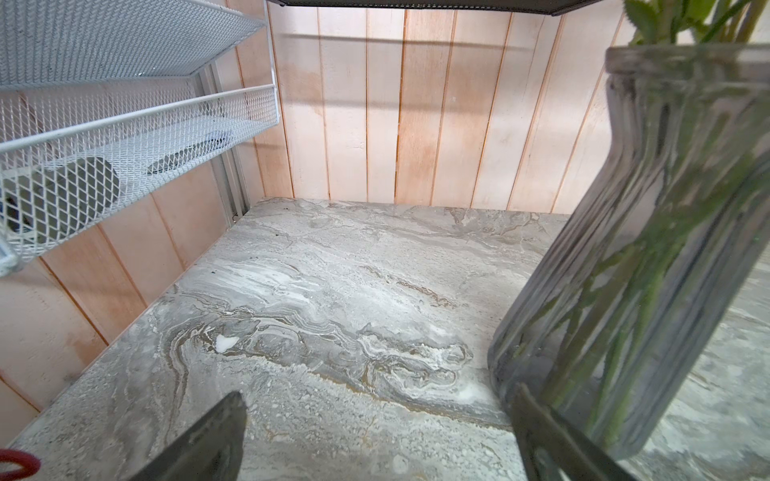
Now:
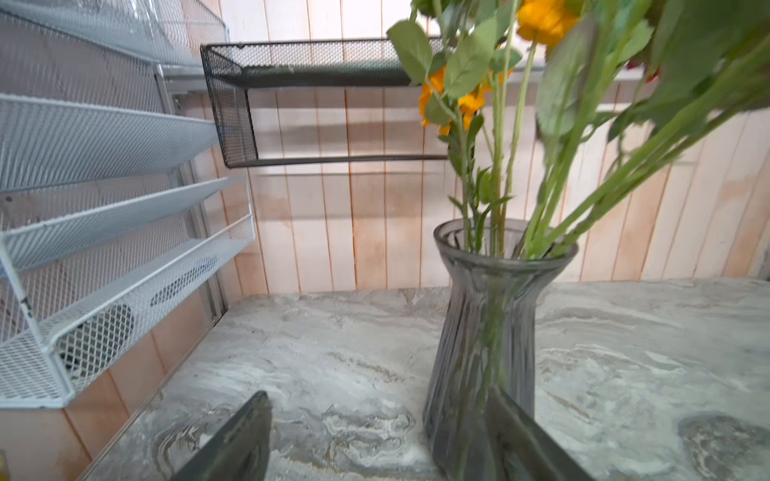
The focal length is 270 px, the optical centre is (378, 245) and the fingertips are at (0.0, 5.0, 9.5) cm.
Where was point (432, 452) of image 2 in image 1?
[500, 394]
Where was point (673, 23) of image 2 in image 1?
out of view
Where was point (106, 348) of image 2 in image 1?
[76, 212]
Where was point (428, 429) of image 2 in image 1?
[503, 363]
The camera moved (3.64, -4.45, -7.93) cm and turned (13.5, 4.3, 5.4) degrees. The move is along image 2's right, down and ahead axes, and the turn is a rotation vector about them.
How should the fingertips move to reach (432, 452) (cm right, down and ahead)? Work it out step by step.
Same point in image 1: (500, 394)
Lens distortion: small
Without the rotation = (500, 394) rotated by (-13.5, -4.3, -5.4) degrees = (513, 469)
Disparity in x = 513 - 432 = 81 px
Pixels from centre = 513 - 378 = 135 px
Depth = (focal length * move right - pixels from centre * move ahead) / disparity = (270 * 3.64 - 135 * (-7.93)) / 81 = (982.8 - (-1070.55)) / 81 = 2053.35 / 81 = 25.3 cm
Right of the camera: about 5.1 cm
Down from the camera: about 18.2 cm
From the fingertips = (right, down, depth) - fingertips = (5.1, 18.2, 25.3) - (0.0, 5.0, 9.5) = (5.1, 13.2, 15.8) cm
Would the fingertips close on that exact spot? no
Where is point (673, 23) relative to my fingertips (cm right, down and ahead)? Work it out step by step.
Same point in image 1: out of view, so can't triangulate
Estimated depth: about 10.7 cm
Right of the camera: about 11.7 cm
Down from the camera: about -8.3 cm
From the fingertips = (right, down, depth) - fingertips = (11.7, -8.3, 10.7) - (0.0, 5.0, 9.5) = (11.7, -13.3, 1.2) cm
Would the fingertips close on that exact spot? no
